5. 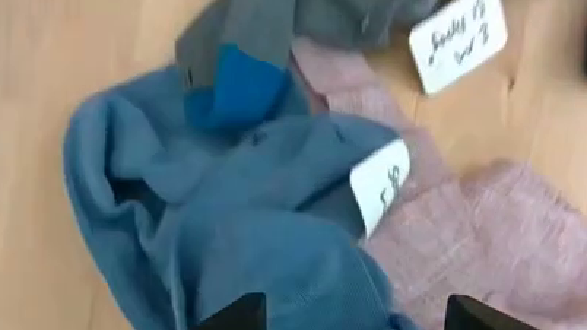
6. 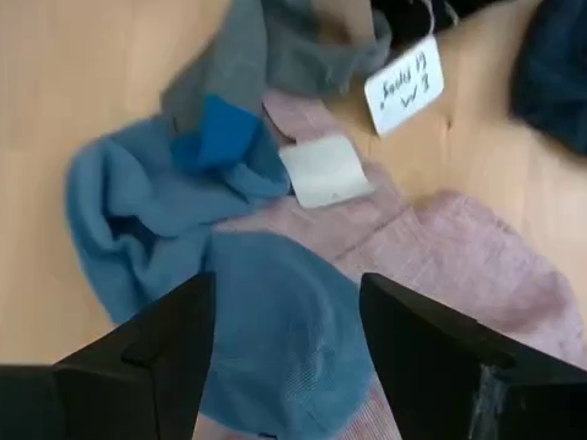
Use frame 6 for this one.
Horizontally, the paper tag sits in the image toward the right.
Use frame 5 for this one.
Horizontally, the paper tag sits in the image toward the right.
